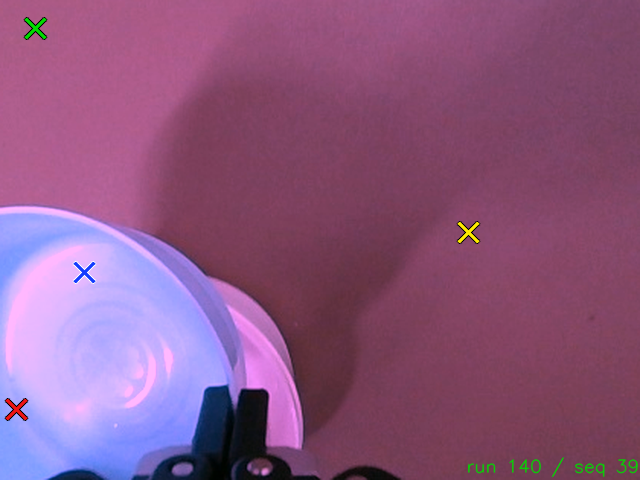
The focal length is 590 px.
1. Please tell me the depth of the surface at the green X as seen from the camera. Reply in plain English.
The z-distance from the camera to the surface at the green X is 250 millimetres.
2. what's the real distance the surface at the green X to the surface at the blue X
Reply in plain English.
The surface at the green X and the surface at the blue X are 134 millimetres apart.
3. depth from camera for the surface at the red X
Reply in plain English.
Measured from the camera, the surface at the red X is 191 millimetres away.
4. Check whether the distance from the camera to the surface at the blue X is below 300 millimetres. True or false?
True
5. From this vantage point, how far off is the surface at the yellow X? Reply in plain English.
Relative to the camera, the surface at the yellow X sits at a depth of 253 millimetres.
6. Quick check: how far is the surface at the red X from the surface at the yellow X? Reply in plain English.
Measured point to point, the surface at the red X and the surface at the yellow X are 184 millimetres apart.
